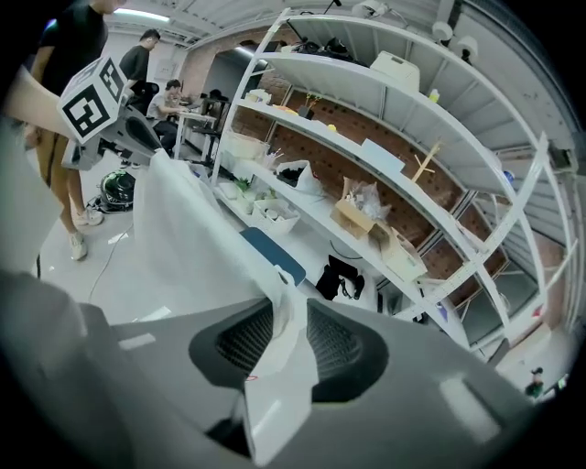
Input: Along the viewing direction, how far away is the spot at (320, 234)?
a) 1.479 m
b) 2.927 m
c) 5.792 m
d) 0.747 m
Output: a)
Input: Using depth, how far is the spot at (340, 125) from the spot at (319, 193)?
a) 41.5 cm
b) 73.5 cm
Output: b)
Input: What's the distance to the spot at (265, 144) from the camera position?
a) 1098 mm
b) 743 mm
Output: a)
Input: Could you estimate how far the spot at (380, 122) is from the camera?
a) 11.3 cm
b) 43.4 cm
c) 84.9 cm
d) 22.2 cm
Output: c)
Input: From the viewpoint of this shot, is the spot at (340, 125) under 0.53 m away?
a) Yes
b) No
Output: b)
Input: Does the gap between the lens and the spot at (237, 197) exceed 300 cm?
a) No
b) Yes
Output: a)
